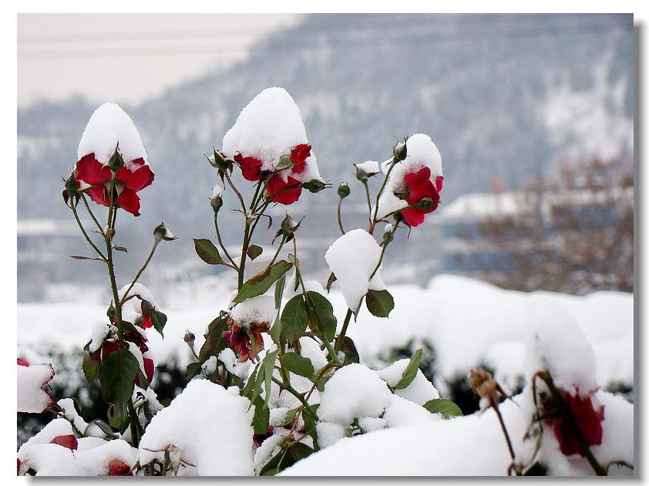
Verify: width of the snow cap on flower @ (272, 144) > 4cm? Write 1 for yes and 0 for no.
1
The thorny stem @ (571, 423) or the clump of snow @ (203, 432): which one is farther away from the camera?
The clump of snow, I'd say.
How wide should I open the fingers to get around the clump of snow @ (203, 432) in cm?
Approximately 10.4cm.
